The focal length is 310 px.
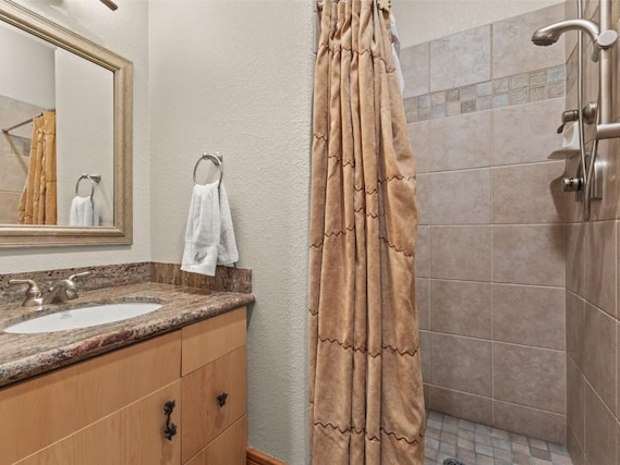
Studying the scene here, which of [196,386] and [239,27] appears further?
[239,27]

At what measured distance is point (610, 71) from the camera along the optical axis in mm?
1005

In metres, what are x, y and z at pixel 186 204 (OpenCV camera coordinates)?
(-0.56, -0.13, 1.42)

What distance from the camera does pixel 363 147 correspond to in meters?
1.09

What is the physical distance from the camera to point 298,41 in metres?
1.19

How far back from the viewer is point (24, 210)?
108 centimetres

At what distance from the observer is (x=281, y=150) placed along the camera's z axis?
1.21 m

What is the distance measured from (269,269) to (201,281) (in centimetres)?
35

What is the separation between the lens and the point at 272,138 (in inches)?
48.2

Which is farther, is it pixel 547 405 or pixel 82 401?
pixel 547 405

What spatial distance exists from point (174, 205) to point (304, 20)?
0.94m

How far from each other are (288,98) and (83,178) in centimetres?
90

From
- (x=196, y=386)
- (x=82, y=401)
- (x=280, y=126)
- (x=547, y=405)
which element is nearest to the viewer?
(x=82, y=401)

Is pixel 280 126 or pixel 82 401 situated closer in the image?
pixel 82 401

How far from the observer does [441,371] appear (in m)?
1.80

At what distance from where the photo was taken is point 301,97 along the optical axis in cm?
118

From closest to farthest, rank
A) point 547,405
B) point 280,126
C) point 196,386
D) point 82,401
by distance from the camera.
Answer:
point 82,401 → point 196,386 → point 280,126 → point 547,405

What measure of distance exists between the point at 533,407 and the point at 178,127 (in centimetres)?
219

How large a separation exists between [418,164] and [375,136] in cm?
87

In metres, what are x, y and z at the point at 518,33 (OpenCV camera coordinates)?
(1.06, -1.02, 1.63)

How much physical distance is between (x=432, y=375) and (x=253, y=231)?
1.36 meters

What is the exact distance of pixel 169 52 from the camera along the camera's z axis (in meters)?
1.46

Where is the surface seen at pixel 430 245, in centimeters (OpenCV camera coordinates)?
(69, 8, 183)
